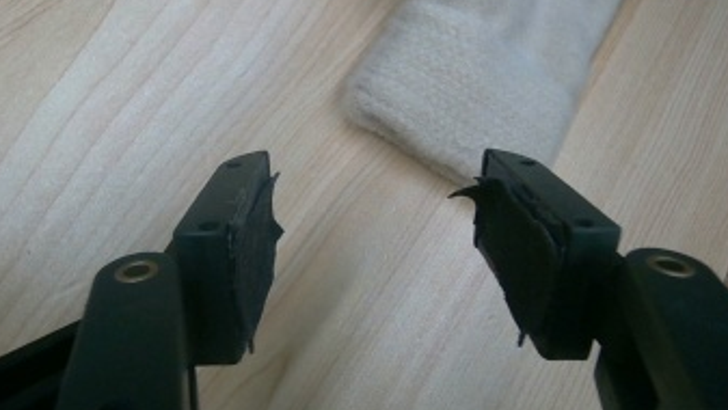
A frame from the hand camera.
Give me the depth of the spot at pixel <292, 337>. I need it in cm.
Approx. 14.7 centimetres
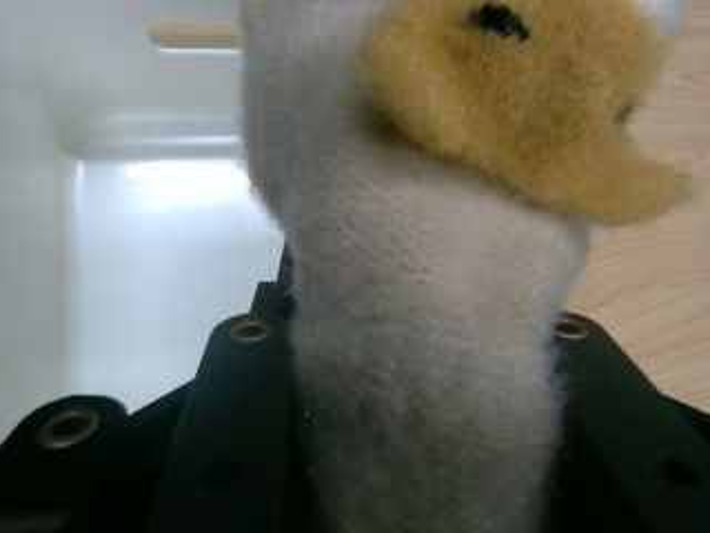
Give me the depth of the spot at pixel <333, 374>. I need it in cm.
Approx. 6.9 centimetres
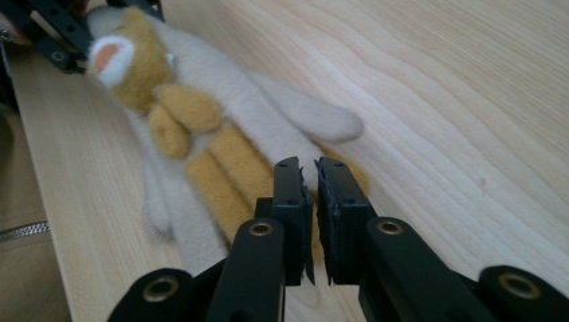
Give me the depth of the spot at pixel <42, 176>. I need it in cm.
Approx. 20.3 centimetres
